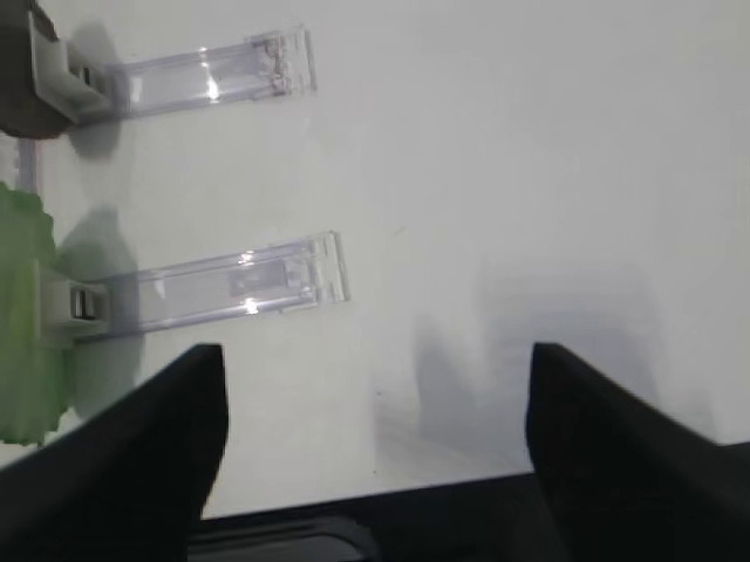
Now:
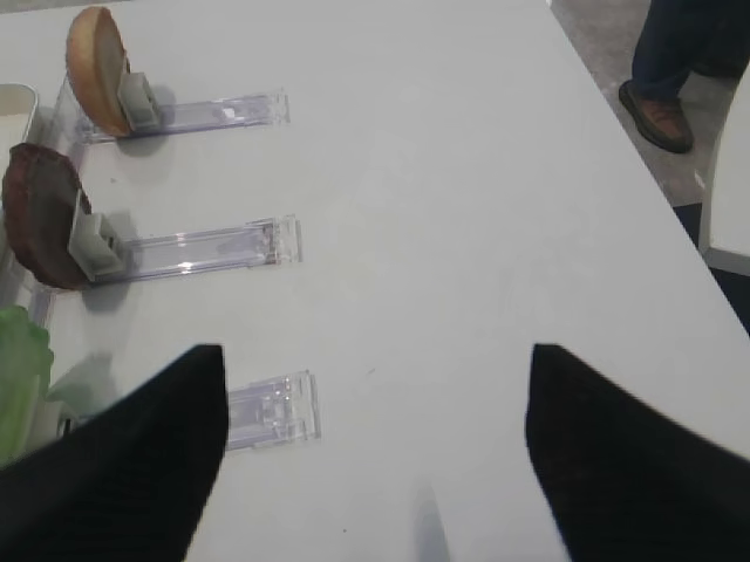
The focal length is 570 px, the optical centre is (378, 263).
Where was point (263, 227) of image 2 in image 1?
[265, 44]
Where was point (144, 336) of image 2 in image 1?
[148, 188]
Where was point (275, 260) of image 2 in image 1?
[285, 90]
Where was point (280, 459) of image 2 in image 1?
[309, 323]
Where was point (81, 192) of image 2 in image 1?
[35, 12]
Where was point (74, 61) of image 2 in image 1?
out of view
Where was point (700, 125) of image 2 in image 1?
out of view
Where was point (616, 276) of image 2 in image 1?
[696, 103]
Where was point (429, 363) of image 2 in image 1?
[465, 217]
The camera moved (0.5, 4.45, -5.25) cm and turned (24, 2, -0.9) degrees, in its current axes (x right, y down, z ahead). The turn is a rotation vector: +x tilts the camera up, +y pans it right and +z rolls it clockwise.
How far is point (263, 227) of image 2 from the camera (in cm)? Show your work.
Same point in image 1: (265, 44)
Lens distortion: small
With the camera's turn undone = (265, 44) rotated by (-24, -2, 0.9) degrees = (254, 290)
Parallax in y = 290 - 227 = 63 px
Pixels from centre = 290 - 263 = 27 px
Depth = (focal length × move down - pixels from centre × move ahead) / parallax = (570 × 4.45 - 27 × (-5.25)) / 63 = (2536.5 - (-141.75)) / 63 = 2678.25 / 63 = 42.5 cm
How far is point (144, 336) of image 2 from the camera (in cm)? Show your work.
Same point in image 1: (148, 188)
Lens distortion: small
With the camera's turn undone = (148, 188) rotated by (-24, -2, 0.9) degrees = (116, 429)
Parallax in y = 429 - 336 = 93 px
Pixels from centre = 429 - 263 = 166 px
Depth = (focal length × move down - pixels from centre × move ahead) / parallax = (570 × 4.45 - 166 × (-5.25)) / 93 = (2536.5 - (-871.5)) / 93 = 3408 / 93 = 36.6 cm
